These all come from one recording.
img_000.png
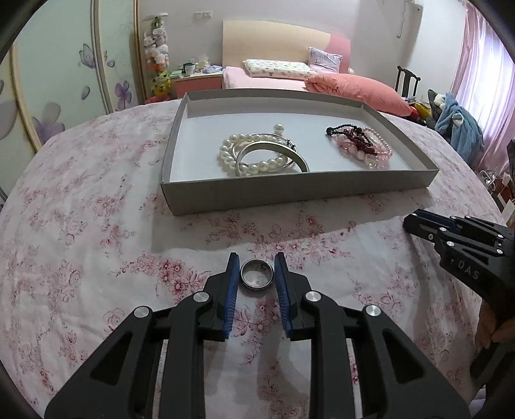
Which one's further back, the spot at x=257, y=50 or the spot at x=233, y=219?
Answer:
spot at x=257, y=50
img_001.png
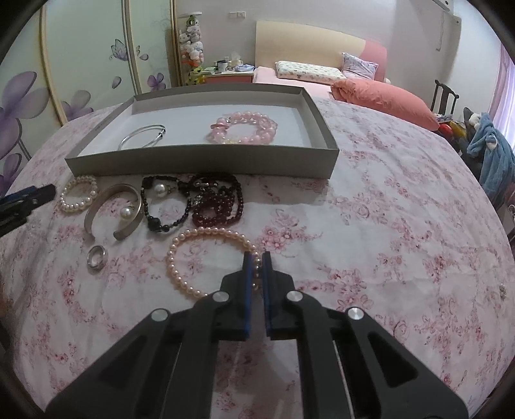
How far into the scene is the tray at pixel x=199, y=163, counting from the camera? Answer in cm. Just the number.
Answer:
17.1
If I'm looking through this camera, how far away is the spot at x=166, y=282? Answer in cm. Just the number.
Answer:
11.7
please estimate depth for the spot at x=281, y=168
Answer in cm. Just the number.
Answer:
17.3
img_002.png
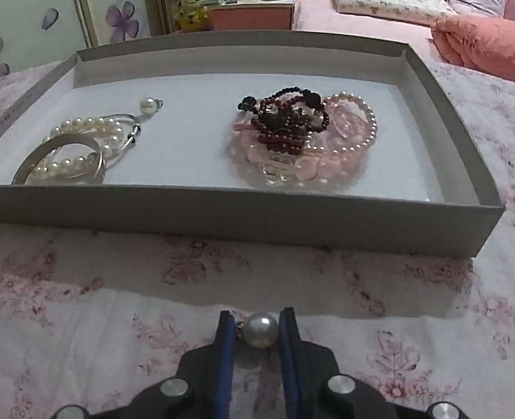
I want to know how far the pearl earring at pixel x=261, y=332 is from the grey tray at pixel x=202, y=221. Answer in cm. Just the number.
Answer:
5.5
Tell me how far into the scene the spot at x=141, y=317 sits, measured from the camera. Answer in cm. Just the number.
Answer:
13.1
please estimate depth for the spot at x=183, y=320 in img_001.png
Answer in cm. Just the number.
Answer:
6.5
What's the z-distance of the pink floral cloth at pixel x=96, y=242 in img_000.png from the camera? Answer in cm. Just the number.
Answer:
12.4
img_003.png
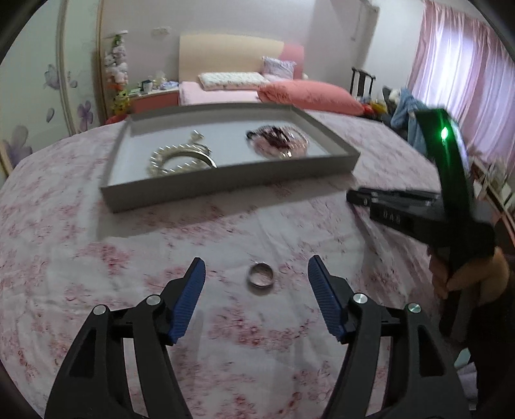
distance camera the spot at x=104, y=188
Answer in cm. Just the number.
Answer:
14.1
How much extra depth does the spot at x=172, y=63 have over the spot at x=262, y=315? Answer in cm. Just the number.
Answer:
139.1
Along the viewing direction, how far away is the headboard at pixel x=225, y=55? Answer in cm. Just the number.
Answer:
162.5
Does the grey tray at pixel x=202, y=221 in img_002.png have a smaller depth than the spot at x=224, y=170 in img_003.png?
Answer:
yep
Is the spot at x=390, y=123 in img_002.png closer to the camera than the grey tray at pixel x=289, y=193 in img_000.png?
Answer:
nope
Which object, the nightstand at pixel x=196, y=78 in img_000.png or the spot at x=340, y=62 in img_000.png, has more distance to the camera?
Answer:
spot at x=340, y=62 in img_000.png
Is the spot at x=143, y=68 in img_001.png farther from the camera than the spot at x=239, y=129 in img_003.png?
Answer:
yep
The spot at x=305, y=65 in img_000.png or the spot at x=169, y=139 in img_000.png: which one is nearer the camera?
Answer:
spot at x=169, y=139 in img_000.png
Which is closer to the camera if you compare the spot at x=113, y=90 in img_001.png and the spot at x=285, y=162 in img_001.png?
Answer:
spot at x=285, y=162 in img_001.png
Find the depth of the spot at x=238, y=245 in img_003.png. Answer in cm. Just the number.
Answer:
16.5
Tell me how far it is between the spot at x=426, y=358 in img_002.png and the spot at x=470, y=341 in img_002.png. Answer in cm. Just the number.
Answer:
2.3
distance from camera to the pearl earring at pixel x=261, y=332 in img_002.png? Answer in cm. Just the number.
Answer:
11.5
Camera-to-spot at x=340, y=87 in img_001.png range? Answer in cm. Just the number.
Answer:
110.0
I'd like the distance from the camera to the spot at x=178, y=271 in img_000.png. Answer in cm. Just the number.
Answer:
12.0
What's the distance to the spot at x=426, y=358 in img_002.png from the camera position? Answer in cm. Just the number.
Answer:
11.1
